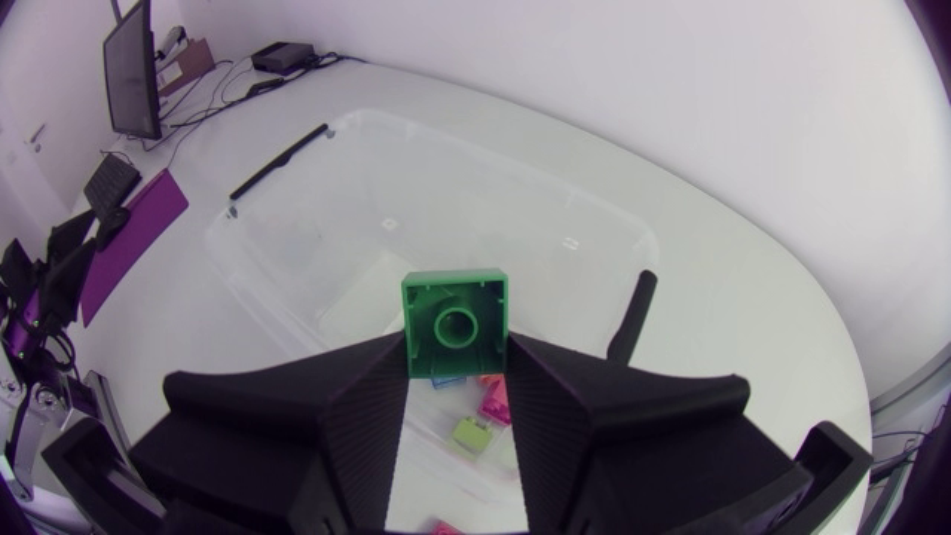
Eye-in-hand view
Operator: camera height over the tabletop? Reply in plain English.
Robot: It's 33.0 cm up.
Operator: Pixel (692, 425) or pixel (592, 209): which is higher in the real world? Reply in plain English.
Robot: It's pixel (692, 425).
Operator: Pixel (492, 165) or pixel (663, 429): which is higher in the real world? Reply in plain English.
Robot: It's pixel (663, 429).
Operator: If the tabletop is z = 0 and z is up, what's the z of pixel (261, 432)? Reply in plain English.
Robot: It's 28.5 cm up.
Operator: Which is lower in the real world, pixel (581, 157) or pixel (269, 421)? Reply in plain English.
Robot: It's pixel (581, 157).
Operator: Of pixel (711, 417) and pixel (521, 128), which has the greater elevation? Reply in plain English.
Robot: It's pixel (711, 417).
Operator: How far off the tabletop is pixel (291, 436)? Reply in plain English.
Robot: It's 28.5 cm up.
